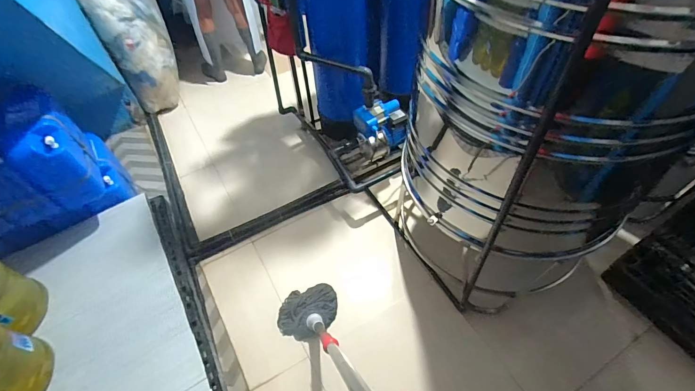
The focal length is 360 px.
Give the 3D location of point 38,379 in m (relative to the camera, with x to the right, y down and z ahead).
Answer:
(-0.934, 0.556, 1.118)

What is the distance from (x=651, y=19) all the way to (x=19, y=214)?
6.204 feet

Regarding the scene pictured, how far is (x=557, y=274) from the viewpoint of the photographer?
1333 mm

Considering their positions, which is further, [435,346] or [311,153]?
[311,153]

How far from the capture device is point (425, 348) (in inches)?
55.12

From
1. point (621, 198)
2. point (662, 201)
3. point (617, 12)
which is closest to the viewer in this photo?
point (617, 12)

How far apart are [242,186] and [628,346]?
1.87 m

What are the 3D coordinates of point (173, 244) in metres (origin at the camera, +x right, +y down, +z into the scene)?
(-0.695, 0.196, 1.470)

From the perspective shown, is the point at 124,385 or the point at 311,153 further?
the point at 311,153

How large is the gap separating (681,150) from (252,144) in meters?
1.81

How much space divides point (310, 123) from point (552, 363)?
5.188 feet

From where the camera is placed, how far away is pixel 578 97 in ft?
2.64

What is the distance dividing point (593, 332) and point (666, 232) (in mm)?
651

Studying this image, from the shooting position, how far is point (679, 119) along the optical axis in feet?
2.76

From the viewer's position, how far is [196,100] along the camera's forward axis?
7.614 feet

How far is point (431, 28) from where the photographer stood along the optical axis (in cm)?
89.5

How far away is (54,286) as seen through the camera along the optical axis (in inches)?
52.42

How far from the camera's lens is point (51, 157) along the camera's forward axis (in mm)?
1251

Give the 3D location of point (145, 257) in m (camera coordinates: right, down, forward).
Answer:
(-0.771, 0.237, 1.404)

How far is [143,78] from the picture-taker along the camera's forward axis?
2033mm

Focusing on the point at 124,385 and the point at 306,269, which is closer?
the point at 124,385

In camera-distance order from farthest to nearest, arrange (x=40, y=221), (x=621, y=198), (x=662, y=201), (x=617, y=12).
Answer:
(x=662, y=201)
(x=40, y=221)
(x=621, y=198)
(x=617, y=12)

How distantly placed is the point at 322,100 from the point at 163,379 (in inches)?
52.96
